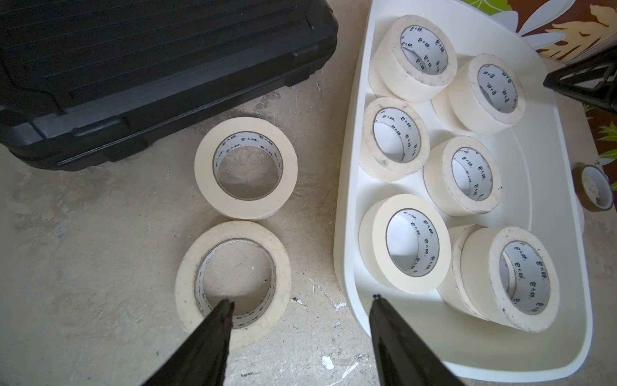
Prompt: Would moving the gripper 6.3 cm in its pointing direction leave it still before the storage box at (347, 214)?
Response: yes

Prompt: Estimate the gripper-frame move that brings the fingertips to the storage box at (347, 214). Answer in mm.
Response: 39 mm right / 25 mm down / 112 mm forward

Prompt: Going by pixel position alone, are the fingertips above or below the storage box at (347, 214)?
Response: below

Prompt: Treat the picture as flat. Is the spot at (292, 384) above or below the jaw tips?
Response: below

